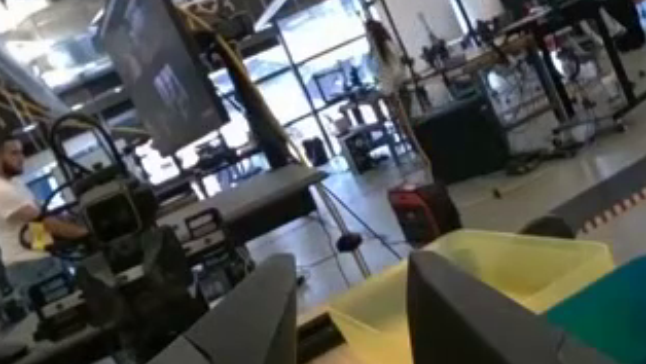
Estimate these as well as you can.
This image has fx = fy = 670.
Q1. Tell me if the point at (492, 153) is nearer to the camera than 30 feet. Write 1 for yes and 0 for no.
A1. 1

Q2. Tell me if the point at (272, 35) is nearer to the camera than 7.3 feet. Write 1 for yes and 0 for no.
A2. 0

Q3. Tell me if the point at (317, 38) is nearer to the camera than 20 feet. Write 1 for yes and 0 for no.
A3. 1

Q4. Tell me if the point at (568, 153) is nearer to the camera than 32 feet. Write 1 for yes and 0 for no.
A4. 1

